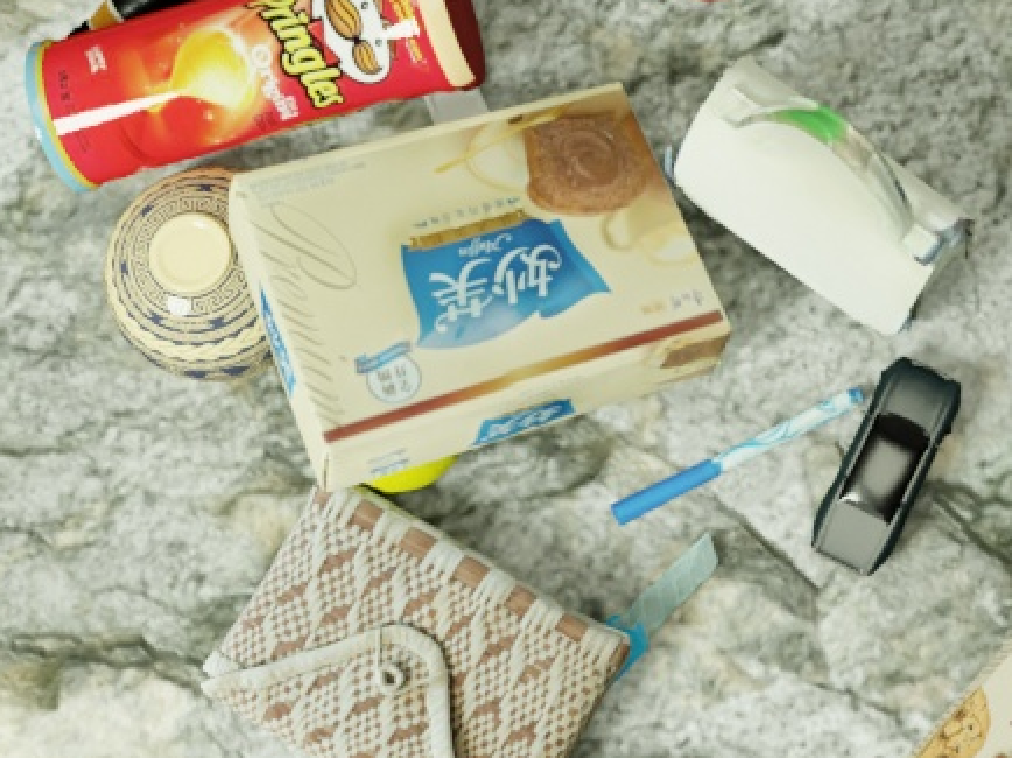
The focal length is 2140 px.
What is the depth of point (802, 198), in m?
1.007
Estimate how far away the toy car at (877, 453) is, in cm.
108.4
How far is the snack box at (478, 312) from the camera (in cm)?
105.2
